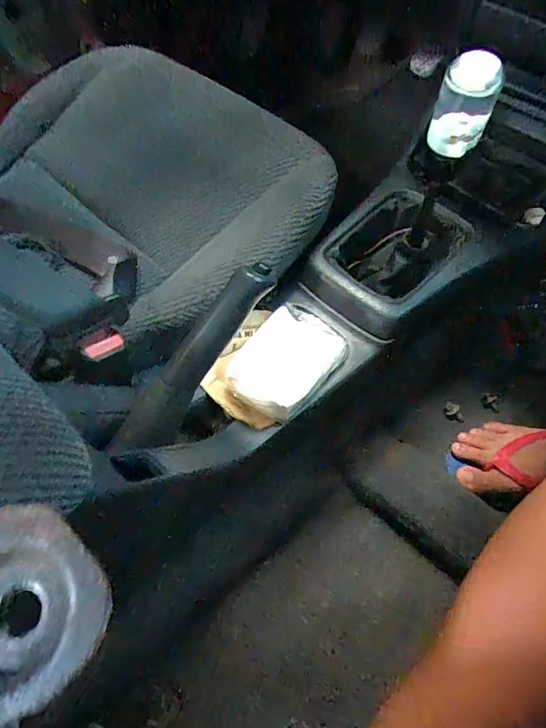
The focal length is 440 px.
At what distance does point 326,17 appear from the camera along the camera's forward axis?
14.83 inches

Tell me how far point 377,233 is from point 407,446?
283mm

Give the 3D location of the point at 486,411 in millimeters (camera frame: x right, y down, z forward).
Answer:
(322, 72, 664)

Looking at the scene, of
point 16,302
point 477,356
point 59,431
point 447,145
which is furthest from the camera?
point 477,356

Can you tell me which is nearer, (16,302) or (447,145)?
(447,145)

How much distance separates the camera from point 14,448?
0.22 meters

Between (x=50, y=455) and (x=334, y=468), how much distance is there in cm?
41.1

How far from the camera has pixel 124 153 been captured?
59.4cm

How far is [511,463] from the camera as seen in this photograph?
22.20 inches

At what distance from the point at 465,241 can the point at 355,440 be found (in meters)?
0.28

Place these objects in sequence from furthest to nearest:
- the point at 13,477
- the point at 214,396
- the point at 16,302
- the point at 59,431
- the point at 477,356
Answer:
the point at 477,356, the point at 16,302, the point at 214,396, the point at 59,431, the point at 13,477

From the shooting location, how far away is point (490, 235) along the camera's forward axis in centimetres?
52.9

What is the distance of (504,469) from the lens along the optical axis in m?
0.56

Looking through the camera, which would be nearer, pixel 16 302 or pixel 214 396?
pixel 214 396

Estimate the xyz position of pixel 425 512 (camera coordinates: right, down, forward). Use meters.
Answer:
(0.194, 0.189, 0.562)

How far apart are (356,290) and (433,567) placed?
1.144 feet

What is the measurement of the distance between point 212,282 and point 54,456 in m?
0.27

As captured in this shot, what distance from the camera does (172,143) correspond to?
0.57 m

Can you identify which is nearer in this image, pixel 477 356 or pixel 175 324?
pixel 175 324

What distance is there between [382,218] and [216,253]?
0.23 m

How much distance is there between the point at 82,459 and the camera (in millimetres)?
236

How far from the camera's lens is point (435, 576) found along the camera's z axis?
53.4 centimetres

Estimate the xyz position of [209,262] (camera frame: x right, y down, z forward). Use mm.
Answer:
(-68, -109, 472)
